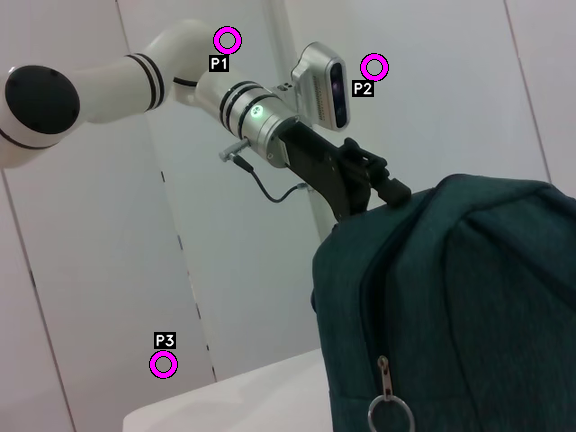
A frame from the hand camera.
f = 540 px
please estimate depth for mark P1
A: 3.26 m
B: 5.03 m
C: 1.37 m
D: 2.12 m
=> C
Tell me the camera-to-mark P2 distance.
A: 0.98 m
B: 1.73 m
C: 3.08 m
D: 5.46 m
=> A
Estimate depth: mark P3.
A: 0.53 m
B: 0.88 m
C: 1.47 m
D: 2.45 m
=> C
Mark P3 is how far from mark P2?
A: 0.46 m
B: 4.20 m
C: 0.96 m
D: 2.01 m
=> C
